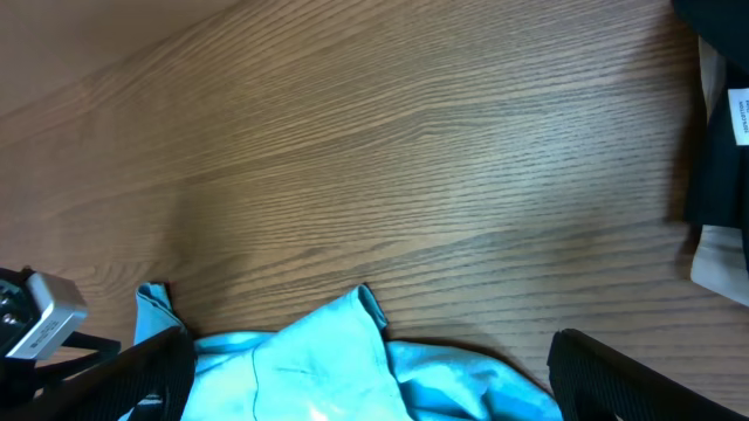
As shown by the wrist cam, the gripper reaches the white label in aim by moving up.
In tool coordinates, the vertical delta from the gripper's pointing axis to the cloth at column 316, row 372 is twenty centimetres down.
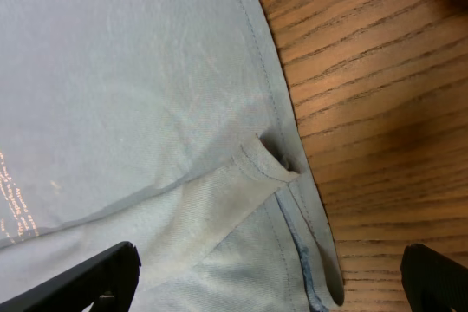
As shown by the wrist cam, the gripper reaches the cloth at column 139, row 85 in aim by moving up.
